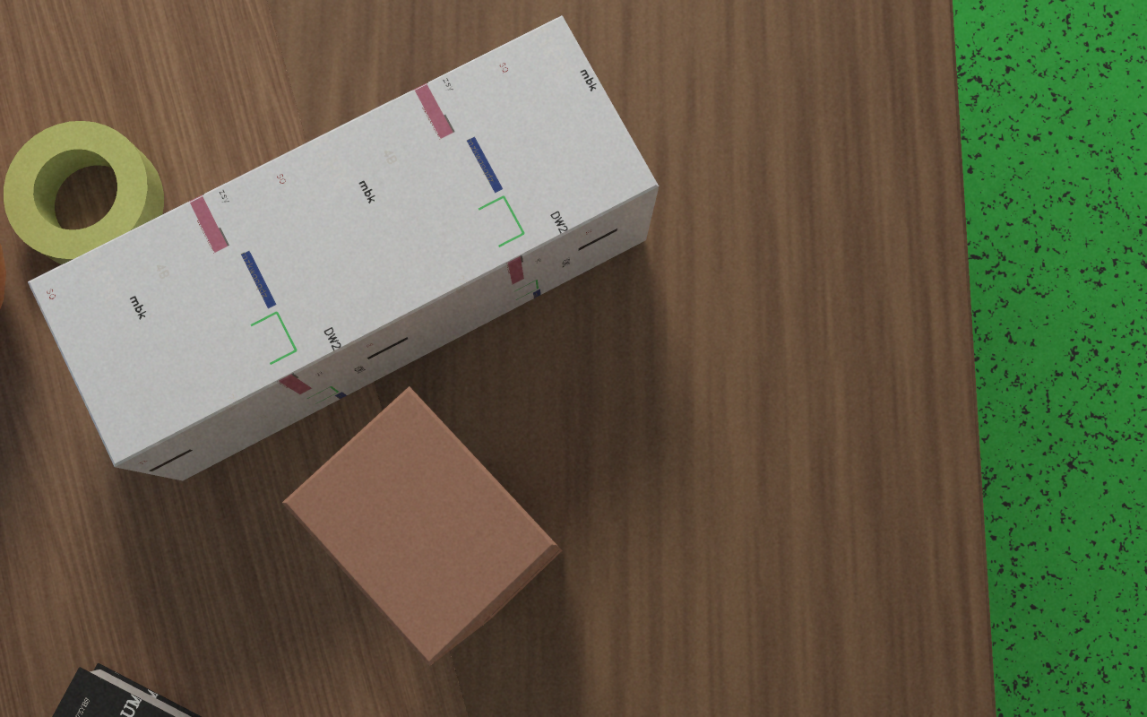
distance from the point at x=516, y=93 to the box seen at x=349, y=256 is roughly 8.0 cm
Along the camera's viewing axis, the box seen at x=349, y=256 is 39.6 cm out.
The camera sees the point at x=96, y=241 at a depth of 45.0 cm.
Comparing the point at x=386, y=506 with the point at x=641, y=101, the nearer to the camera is the point at x=386, y=506.
